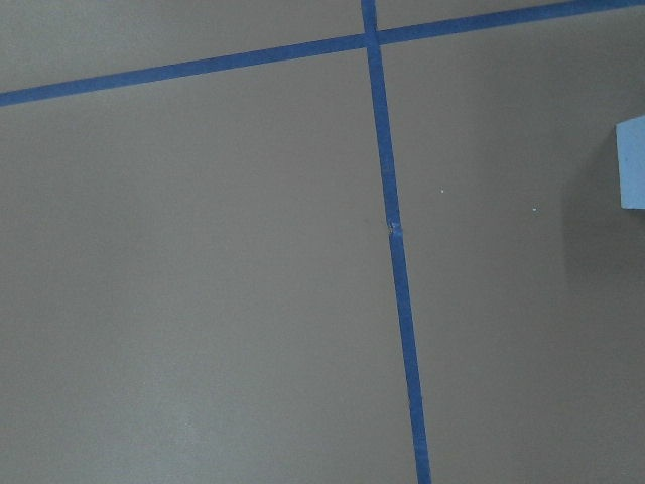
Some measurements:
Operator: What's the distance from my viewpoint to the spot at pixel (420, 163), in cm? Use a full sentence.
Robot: The estimated depth of the spot at pixel (420, 163) from the camera is 33.8cm.
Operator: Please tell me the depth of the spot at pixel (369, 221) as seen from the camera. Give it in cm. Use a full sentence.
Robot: In this image, the depth of the spot at pixel (369, 221) is roughly 34.4cm.
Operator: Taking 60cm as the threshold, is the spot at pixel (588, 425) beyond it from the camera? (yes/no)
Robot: No
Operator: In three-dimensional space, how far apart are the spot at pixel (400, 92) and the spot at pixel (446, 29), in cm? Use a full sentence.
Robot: The spot at pixel (446, 29) lies at a distance from the spot at pixel (400, 92) of about 5.3cm.
